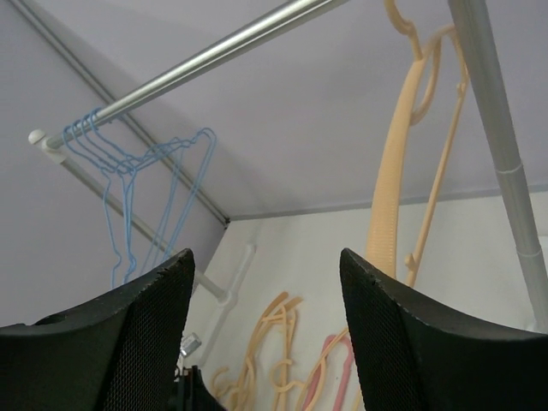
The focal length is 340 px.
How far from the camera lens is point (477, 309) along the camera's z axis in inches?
23.76

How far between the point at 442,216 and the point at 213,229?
0.774m

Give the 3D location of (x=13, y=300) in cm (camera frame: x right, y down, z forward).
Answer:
(-59.0, 20.8, 75.0)

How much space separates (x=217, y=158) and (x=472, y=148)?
2.207 feet

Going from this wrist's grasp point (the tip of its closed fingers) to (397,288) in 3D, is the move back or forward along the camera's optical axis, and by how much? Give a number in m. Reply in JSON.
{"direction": "back", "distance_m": 0.050}

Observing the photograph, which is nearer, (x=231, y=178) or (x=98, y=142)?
(x=98, y=142)

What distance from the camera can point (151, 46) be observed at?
2.536ft

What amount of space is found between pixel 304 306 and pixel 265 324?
104 millimetres

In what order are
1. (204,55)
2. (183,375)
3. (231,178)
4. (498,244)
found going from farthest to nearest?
(231,178) → (498,244) → (183,375) → (204,55)

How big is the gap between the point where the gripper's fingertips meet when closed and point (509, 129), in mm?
246

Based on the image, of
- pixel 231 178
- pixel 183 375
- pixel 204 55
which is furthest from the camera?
pixel 231 178

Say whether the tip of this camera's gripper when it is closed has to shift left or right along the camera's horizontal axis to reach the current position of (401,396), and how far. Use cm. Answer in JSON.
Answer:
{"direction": "right", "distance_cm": 3.4}

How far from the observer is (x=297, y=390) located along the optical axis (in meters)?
0.675

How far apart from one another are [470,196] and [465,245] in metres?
0.141

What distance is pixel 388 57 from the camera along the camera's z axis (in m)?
0.616

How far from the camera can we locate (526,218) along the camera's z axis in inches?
13.15

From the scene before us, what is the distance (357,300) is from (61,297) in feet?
3.028

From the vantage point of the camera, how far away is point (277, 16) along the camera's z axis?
0.863ft

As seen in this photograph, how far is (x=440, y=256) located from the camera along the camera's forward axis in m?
0.710

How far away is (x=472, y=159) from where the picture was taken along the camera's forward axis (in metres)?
0.721

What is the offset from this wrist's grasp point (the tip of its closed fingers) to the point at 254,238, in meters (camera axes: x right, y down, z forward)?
(-0.058, 0.077, 0.935)

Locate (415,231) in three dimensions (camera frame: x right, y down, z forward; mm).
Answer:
(333, 55, 785)

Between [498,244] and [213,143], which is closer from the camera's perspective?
[498,244]

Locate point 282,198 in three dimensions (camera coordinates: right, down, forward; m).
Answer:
(0.028, -0.032, 1.060)

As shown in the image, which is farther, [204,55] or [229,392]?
[229,392]

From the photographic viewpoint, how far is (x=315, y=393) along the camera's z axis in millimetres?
649

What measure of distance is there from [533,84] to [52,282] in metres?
1.093
